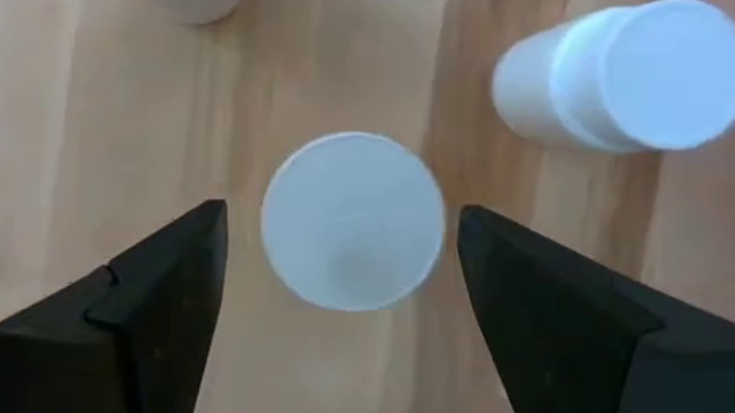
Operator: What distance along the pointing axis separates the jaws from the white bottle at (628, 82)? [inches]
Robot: 0.8 inches
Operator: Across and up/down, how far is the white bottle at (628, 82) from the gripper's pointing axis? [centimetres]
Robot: 6.4 centimetres to the right; 2.8 centimetres up
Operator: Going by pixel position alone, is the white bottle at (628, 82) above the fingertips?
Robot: yes
